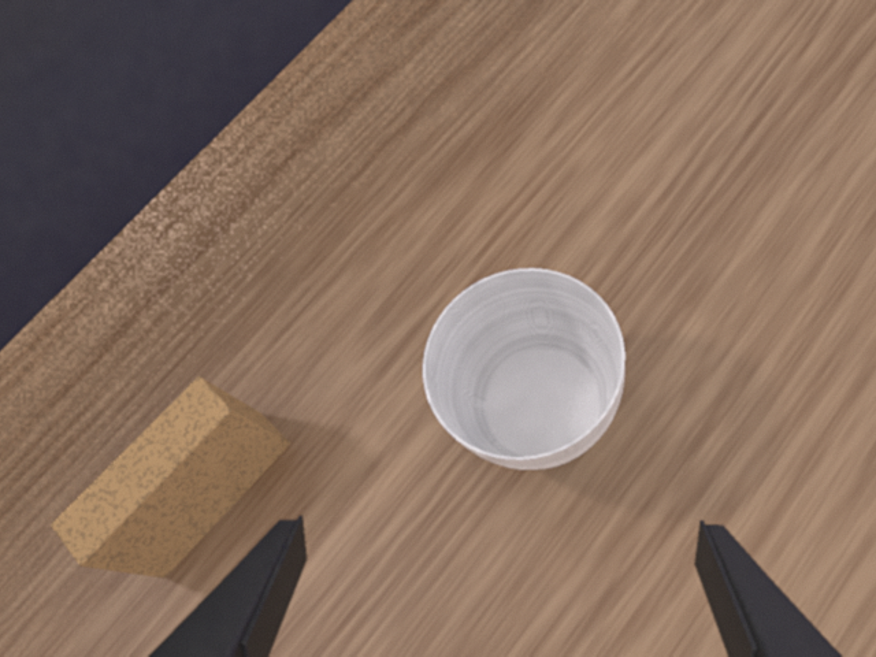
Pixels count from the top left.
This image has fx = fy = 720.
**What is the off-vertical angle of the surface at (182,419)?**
90°

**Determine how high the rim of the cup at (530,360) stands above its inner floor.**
0.068 m

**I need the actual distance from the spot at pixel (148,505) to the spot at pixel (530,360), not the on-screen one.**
0.214 m

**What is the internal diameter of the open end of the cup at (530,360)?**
0.096 m

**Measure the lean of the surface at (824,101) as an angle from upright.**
90°

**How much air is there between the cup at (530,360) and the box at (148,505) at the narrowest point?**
0.104 m

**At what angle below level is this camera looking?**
61°

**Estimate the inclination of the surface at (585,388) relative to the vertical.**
90°

